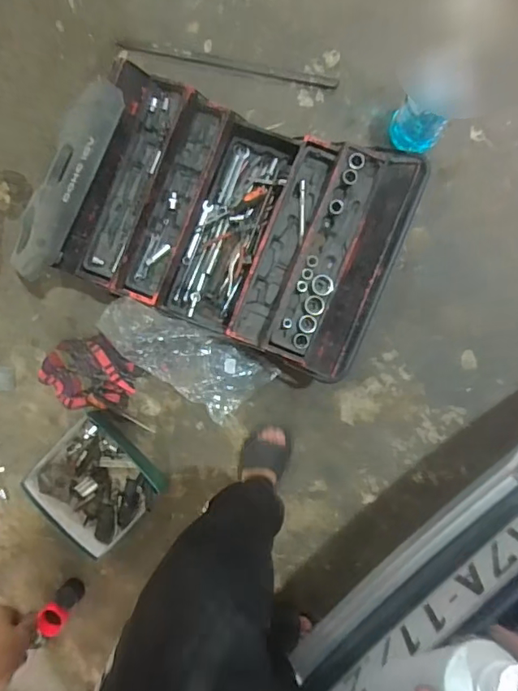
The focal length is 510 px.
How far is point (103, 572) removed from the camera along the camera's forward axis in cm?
131.1

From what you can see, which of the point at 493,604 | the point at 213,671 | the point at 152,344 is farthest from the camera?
the point at 152,344

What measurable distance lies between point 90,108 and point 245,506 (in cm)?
89.9

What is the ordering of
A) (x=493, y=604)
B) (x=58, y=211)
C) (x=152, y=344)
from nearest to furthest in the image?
(x=493, y=604) → (x=58, y=211) → (x=152, y=344)

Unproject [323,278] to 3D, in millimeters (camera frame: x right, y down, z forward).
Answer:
(137, -143, 1096)

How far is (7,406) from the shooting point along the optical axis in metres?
1.314

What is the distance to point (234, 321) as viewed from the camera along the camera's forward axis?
1134 mm

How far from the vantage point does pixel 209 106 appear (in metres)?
1.145

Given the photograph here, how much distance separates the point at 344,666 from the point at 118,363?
2.648ft

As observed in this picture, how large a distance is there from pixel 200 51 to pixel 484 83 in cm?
69.5

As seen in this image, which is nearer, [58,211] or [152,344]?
[58,211]

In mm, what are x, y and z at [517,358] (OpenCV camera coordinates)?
(615, 31, 1238)

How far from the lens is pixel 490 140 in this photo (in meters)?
1.245

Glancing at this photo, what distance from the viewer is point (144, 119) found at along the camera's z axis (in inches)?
44.38

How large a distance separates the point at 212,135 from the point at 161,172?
0.150 metres

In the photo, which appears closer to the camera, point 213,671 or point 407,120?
point 213,671

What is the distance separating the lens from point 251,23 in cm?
129.5

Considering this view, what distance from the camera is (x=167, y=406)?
1298 millimetres

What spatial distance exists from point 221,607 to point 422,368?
87.2 centimetres

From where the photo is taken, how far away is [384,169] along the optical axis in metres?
1.099

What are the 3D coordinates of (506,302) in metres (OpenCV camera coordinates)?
(0.591, -0.103, 1.245)

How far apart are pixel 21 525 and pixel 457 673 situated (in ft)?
4.173

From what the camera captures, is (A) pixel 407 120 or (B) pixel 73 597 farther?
(B) pixel 73 597
